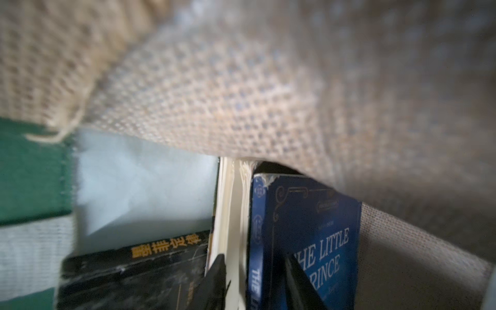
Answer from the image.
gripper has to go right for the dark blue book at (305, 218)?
Yes.
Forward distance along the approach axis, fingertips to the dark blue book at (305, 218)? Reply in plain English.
Counting only the direction the gripper points, the dark blue book at (305, 218) is ahead of the jaw tips by 1.4 centimetres.
